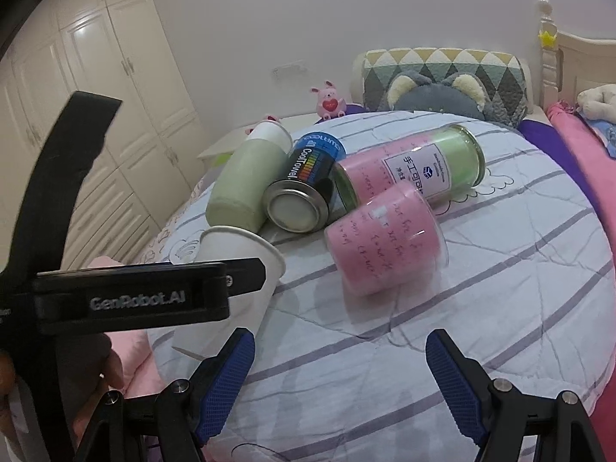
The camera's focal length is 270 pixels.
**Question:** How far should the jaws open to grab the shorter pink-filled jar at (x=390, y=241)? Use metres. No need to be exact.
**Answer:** Something like 0.07 metres.

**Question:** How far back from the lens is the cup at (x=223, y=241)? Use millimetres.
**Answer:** About 164 millimetres.

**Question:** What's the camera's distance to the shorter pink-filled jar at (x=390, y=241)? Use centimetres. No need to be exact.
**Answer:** About 15 centimetres.

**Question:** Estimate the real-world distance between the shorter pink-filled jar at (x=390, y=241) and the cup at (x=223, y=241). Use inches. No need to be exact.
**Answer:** ~4 inches

